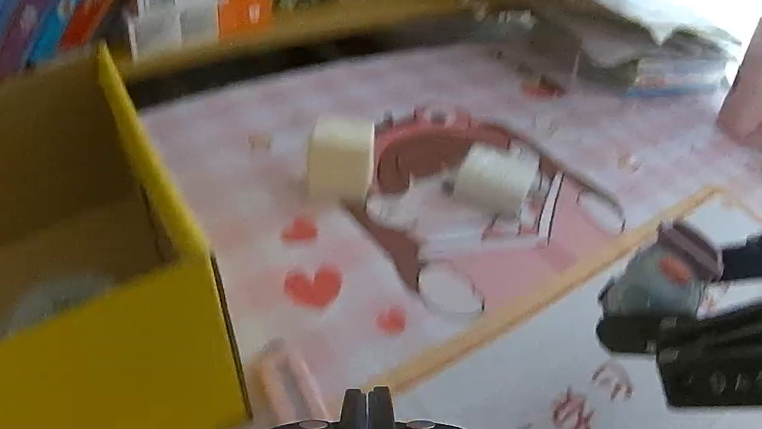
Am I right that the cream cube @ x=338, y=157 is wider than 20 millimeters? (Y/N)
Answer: Y.
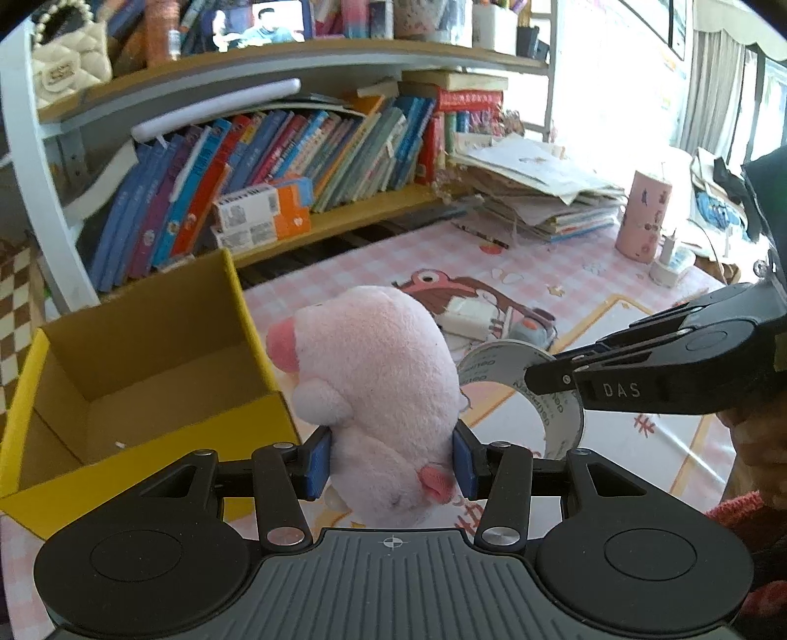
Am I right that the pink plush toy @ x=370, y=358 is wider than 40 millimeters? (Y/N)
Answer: Y.
